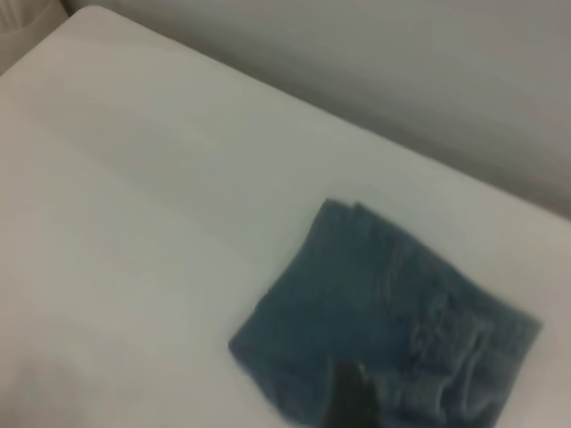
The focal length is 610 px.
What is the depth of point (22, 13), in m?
1.005
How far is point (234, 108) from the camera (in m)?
0.850
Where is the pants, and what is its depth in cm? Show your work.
Pixel: (379, 321)
Edges: (277, 279), (494, 425)
Size in the image = √((494 - 277)² + (425 - 279)²) = 262 px
True size ≈ 26.2 cm
Distance from the camera = focal length × true size / size in the image = 610 × 26.2 / 262 = 61.0 cm
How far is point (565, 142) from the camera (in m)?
0.698
